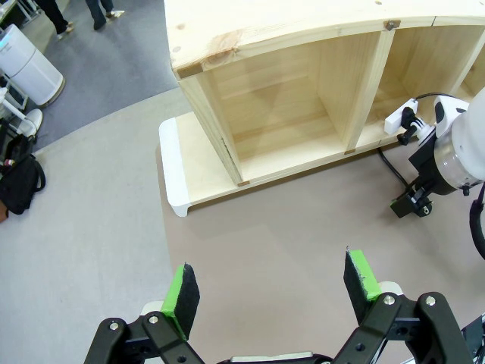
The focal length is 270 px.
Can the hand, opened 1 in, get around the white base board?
No
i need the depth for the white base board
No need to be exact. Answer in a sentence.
Its depth is about 20 in.
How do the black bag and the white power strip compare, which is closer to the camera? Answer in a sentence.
I'd say the white power strip.
